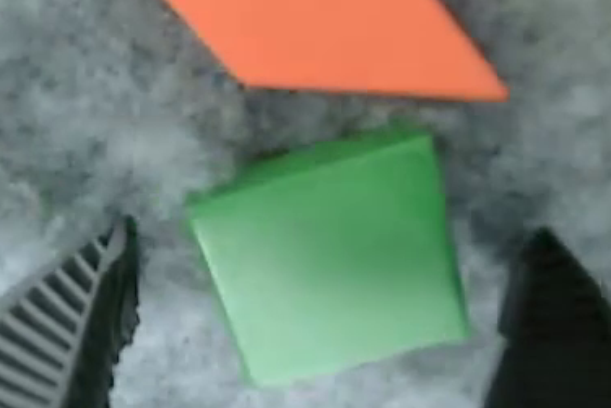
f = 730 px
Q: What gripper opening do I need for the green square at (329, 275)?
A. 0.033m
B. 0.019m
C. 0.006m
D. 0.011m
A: A
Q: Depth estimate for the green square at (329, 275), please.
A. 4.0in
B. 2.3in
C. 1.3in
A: A
